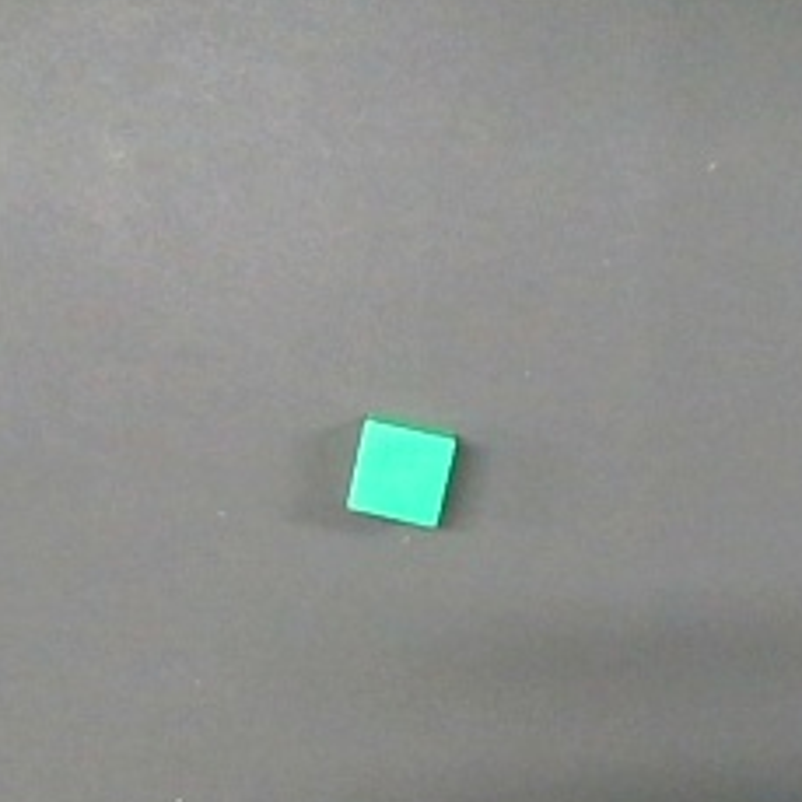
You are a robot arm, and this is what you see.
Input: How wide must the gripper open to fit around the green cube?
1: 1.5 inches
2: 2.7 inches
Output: 1
